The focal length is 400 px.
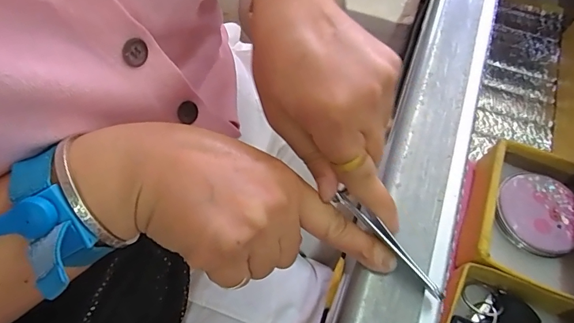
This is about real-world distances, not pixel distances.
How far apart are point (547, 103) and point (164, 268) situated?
405mm

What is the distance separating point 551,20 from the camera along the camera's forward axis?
19.15 inches

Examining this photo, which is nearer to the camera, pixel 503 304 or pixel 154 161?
pixel 154 161

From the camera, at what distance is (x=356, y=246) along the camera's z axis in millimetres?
212

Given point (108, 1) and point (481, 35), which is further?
point (481, 35)

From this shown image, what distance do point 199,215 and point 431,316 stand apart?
134 millimetres

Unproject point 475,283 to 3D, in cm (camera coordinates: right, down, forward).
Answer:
(14.1, 9.2, 30.2)

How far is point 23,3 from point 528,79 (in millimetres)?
461

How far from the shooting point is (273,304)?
13.98 inches

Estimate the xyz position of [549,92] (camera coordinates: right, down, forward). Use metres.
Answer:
(0.277, -0.072, 0.426)

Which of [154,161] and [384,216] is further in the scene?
[384,216]

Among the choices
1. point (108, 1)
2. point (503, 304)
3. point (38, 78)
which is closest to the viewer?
point (38, 78)

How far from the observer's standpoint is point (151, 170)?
0.175 metres

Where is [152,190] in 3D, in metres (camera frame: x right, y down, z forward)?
(-0.058, 0.012, 0.172)

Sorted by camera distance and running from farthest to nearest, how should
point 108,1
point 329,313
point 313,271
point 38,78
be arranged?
point 313,271 > point 329,313 > point 108,1 > point 38,78

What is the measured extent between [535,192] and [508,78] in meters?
0.162

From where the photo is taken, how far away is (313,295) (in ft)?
1.255

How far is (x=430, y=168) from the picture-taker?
0.250 metres

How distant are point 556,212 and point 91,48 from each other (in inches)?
13.65

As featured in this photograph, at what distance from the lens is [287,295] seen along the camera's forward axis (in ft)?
1.199

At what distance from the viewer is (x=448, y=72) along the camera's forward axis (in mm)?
291

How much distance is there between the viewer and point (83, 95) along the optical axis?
0.602 feet

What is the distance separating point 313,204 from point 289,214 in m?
0.021
